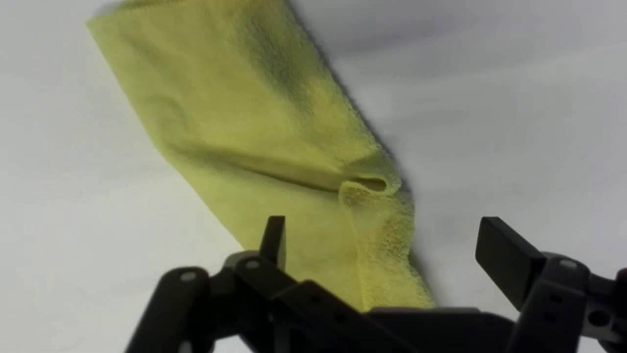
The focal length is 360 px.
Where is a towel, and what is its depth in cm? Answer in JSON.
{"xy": [255, 128], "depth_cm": 25.8}
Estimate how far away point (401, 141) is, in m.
0.26
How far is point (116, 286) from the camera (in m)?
0.30
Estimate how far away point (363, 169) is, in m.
0.26
